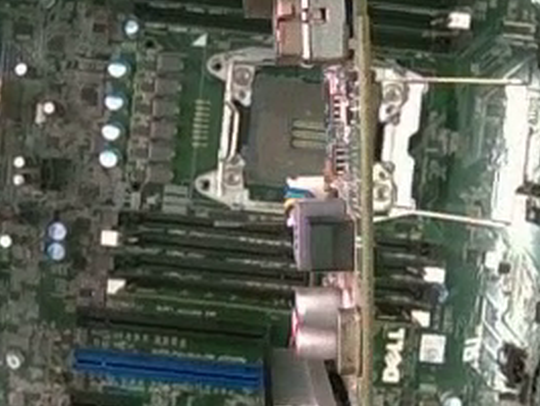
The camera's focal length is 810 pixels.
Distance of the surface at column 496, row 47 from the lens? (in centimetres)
37.2 centimetres

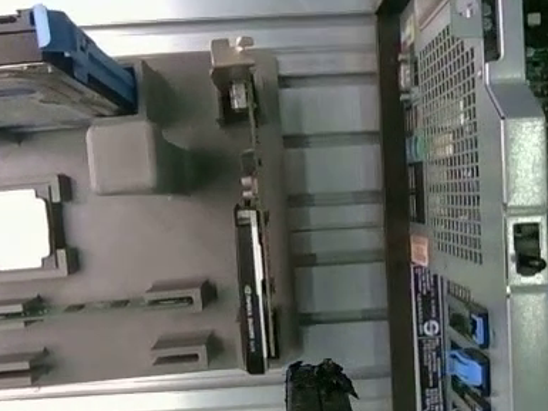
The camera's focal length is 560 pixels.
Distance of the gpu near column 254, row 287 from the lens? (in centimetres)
29.6 centimetres

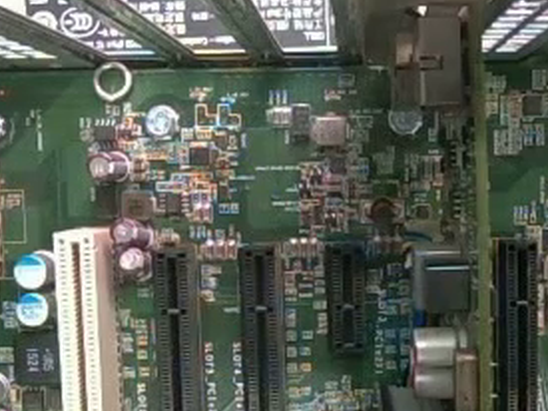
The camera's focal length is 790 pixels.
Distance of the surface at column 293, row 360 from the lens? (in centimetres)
19.3 centimetres

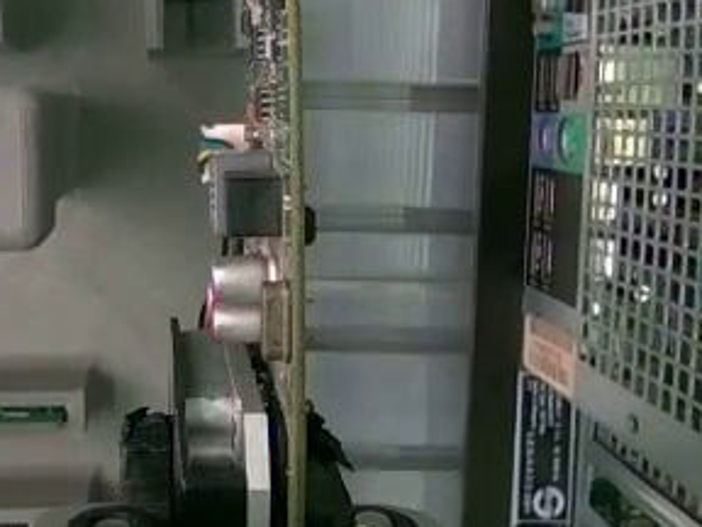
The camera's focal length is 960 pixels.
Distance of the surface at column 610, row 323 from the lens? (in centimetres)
25.7 centimetres

